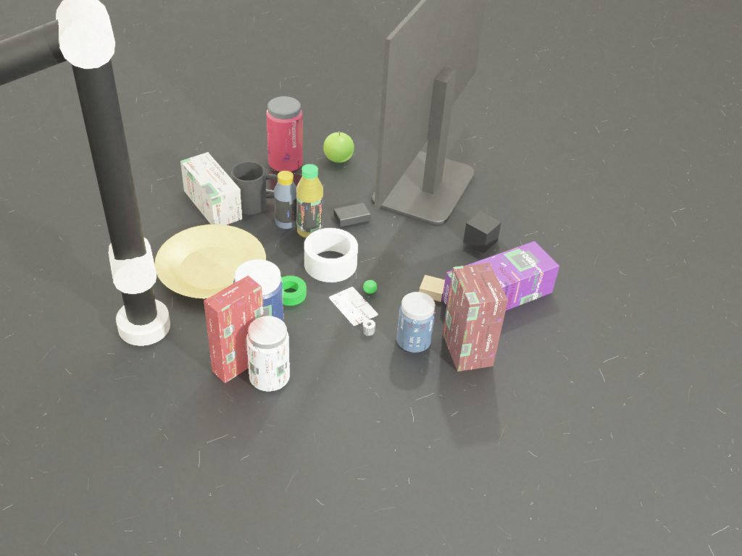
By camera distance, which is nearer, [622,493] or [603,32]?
[622,493]

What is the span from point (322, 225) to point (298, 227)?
47 millimetres

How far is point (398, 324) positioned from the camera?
4.906ft

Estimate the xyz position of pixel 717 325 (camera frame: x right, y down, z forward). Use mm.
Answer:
(644, 88, 1603)

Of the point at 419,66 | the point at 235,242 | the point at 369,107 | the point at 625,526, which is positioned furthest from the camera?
the point at 369,107

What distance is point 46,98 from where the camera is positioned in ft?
6.69

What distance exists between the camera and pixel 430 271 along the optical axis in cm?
167.0

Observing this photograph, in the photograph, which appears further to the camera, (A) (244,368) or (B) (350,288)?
(B) (350,288)

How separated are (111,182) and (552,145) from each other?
3.612 feet

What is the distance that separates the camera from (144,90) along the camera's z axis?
82.11 inches

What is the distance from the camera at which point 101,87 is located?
1.17 m

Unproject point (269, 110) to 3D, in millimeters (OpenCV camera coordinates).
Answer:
(-211, -348, 1786)

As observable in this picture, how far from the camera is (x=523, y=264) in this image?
1.59 metres

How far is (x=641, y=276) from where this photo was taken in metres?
1.69

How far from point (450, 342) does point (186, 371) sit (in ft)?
1.50

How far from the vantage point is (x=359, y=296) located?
161.1 cm

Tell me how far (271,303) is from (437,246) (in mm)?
418
